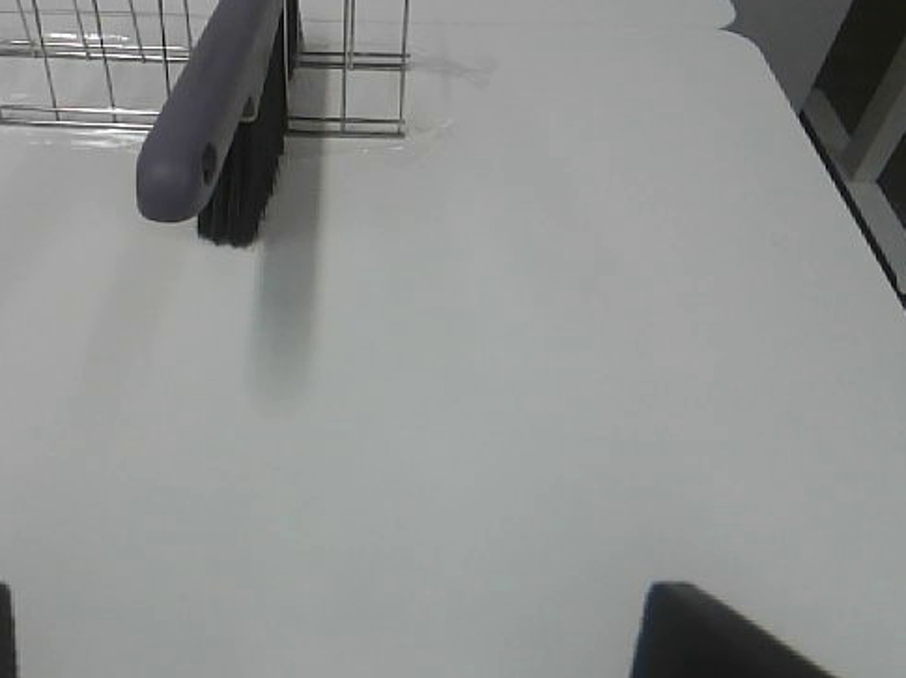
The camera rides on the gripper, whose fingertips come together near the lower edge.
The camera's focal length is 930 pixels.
If I'm the end effector, what's the offset to the brush handle at <219, 86> from my fingertips? (in centimeters) Positive means right and up and forward.
(-3.8, +5.8, +32.0)
